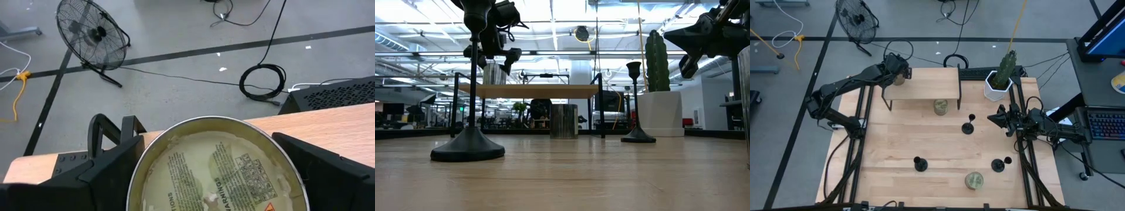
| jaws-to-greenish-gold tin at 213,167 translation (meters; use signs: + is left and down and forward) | -0.003, 0.008, -0.013 |
